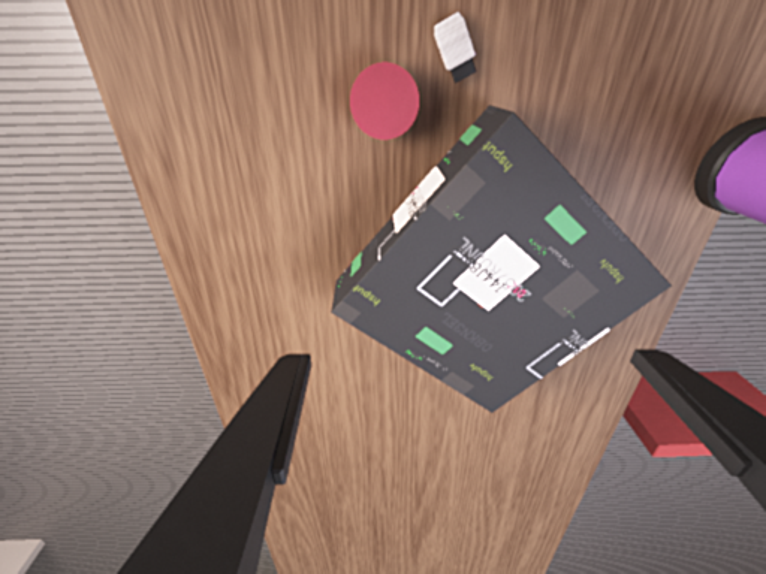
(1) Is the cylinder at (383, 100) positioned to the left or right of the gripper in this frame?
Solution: Left
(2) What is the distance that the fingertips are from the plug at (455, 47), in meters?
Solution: 0.295 meters
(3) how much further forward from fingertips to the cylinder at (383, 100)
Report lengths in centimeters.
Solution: 26.6 centimeters
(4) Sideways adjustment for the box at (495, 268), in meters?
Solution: 0.086 meters to the right
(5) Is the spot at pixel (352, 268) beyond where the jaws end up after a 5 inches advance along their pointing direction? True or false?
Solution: True
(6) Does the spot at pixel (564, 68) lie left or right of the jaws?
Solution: Right
